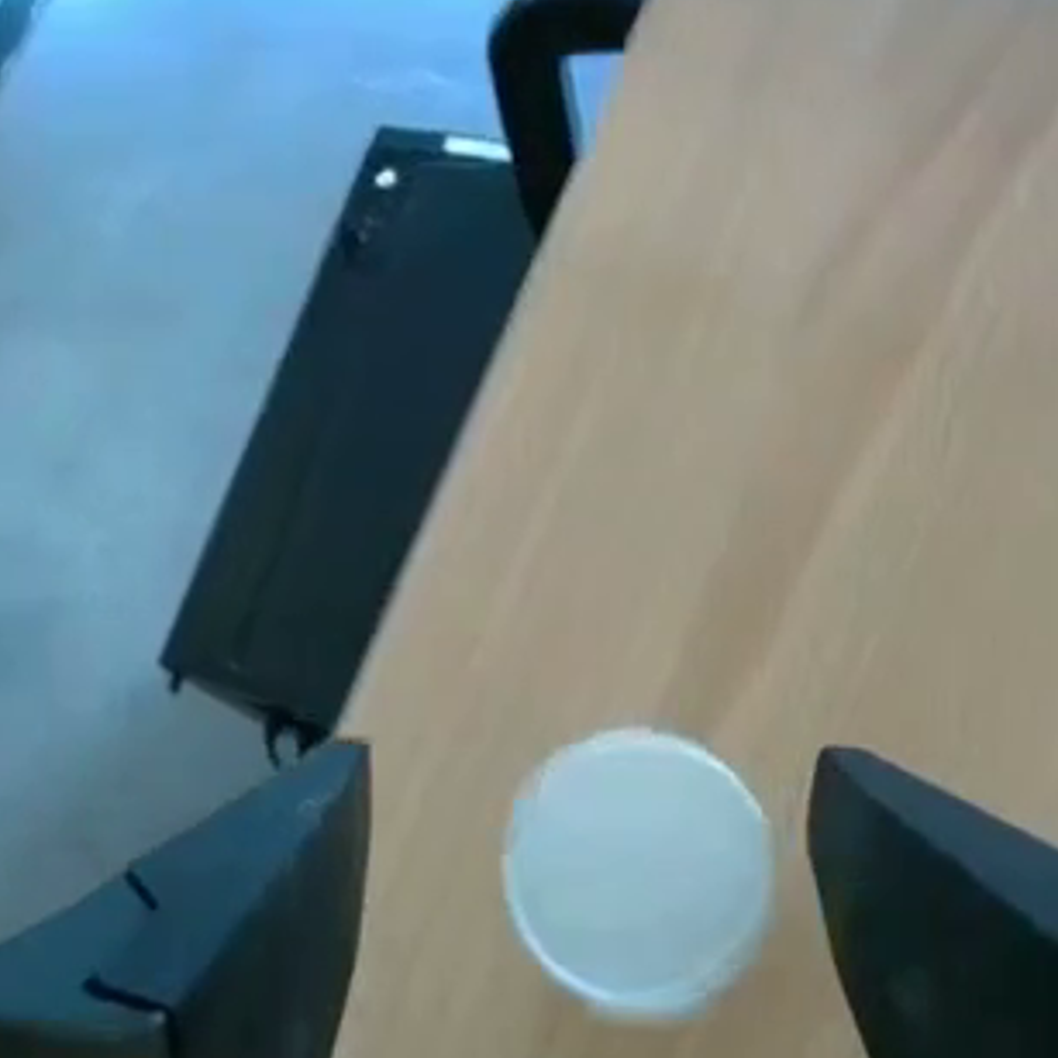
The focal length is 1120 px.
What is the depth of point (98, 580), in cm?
123.3
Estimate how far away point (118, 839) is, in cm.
113.5
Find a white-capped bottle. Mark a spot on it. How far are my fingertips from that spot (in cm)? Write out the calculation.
Where the fingertips would meet: pixel (598, 797), depth ≈ 11.0 cm
White-capped bottle: pixel (639, 873), depth ≈ 10.7 cm
Forward = object depth − fingertip depth = 10.7 − 11.0 = -0.3 cm
Right of the fingertips ≈ 0.4 cm
Down from the fingertips ≈ 0.7 cm
Straight-line distance = √(forward² + right² + down²) = √((-0.3)² + 0.4² + 0.7²) = 0.9 cm
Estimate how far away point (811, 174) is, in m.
0.207
